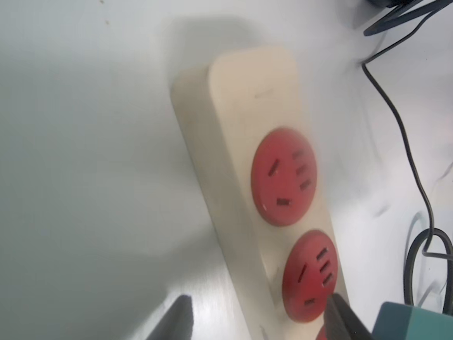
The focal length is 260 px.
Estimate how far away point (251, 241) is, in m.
0.10
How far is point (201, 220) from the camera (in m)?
0.11
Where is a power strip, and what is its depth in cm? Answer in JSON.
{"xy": [236, 100], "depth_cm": 8.8}
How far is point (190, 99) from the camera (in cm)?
9.1
